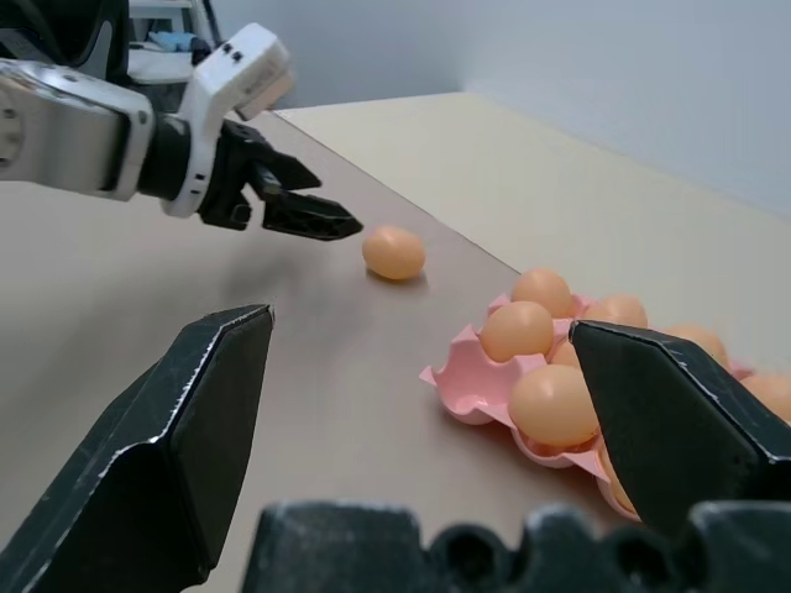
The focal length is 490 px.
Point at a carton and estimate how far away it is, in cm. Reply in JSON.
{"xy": [456, 383], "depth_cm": 27.9}
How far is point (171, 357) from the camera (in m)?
0.07
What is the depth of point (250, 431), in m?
0.09
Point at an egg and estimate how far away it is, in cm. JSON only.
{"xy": [393, 251], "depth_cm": 36.4}
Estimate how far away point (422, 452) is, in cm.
25.5
